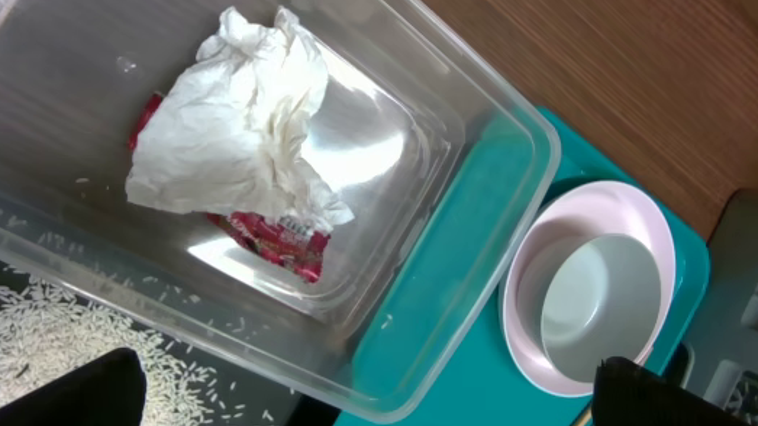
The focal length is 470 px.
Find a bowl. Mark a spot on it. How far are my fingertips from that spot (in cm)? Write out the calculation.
Where the fingertips would meet: at (366, 375), depth: about 9.5 cm
Bowl: at (593, 278), depth: about 40.7 cm
Forward = object depth - fingertip depth = 40.7 - 9.5 = 31.2 cm
Right of the fingertips: about 19.4 cm
Down from the fingertips: about 2.7 cm
Distance = sqrt(forward^2 + right^2 + down^2) = sqrt(31.2^2 + 19.4^2 + 2.7^2) = 36.8 cm
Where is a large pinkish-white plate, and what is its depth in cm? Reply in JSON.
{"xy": [606, 207], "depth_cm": 39.7}
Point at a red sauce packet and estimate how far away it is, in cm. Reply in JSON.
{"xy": [284, 242], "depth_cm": 28.0}
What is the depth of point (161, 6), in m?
0.272
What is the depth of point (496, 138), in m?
0.336
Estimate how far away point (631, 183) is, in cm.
40.8
